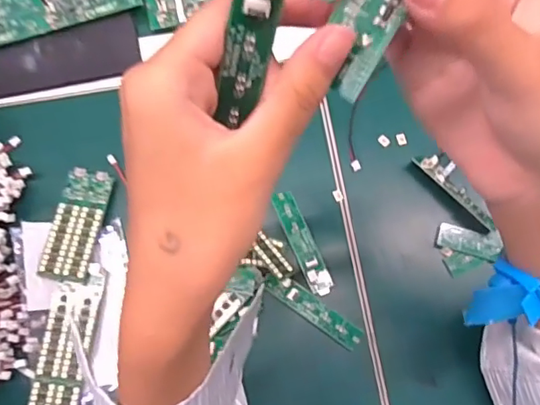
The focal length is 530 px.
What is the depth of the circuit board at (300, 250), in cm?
40.8
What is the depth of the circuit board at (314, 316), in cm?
39.2
